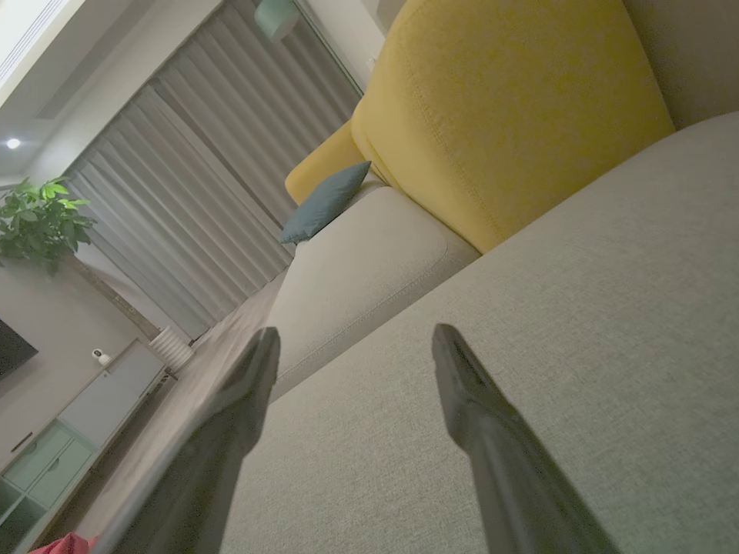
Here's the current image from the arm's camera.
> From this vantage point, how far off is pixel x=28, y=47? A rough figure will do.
8 ft
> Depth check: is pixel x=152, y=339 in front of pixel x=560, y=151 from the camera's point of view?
no
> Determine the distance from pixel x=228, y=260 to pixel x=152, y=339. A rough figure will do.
4 ft
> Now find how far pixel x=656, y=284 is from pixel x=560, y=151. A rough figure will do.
1 ft
